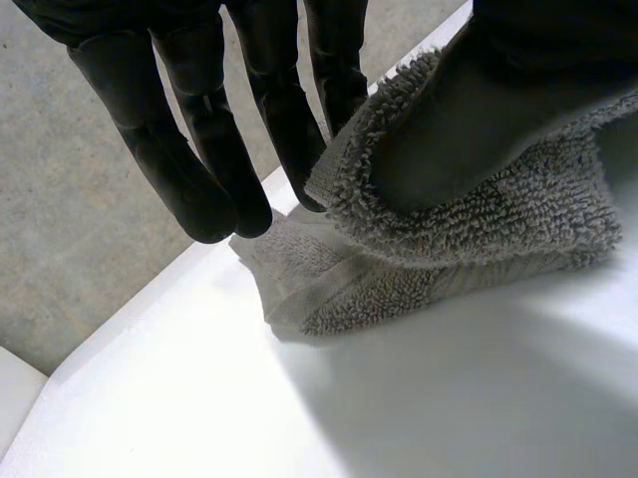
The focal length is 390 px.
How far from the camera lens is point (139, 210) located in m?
0.636

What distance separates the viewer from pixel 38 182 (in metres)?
0.579

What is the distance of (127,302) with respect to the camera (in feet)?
2.149

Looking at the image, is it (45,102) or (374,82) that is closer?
(45,102)

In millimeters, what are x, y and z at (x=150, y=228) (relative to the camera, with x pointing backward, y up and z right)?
(-647, 23, -282)

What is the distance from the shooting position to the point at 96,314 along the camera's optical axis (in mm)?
643

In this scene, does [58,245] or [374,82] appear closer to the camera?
[58,245]

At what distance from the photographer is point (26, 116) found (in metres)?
0.558

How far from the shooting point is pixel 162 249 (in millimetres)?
660

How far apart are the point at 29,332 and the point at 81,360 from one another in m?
0.144

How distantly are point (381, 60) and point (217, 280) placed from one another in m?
0.534

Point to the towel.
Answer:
(478, 219)

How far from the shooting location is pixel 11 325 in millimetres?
604

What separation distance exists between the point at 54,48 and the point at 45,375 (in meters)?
0.496

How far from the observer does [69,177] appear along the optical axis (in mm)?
592

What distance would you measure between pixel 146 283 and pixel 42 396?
0.210 m

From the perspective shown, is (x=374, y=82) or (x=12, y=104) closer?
(x=12, y=104)

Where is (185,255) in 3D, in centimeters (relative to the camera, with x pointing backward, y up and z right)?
(-63.2, -2.1, -21.7)
